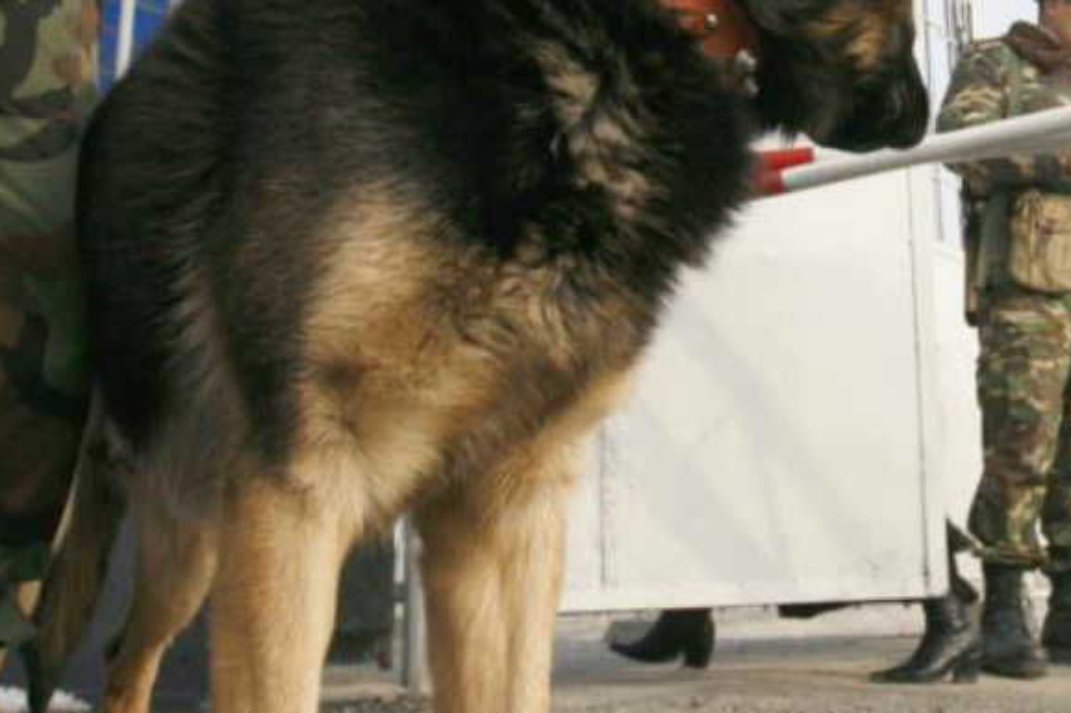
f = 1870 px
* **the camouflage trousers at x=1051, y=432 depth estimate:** 14.2 feet.
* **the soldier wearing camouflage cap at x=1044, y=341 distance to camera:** 14.3 feet.
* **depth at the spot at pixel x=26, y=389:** 6.4 feet.
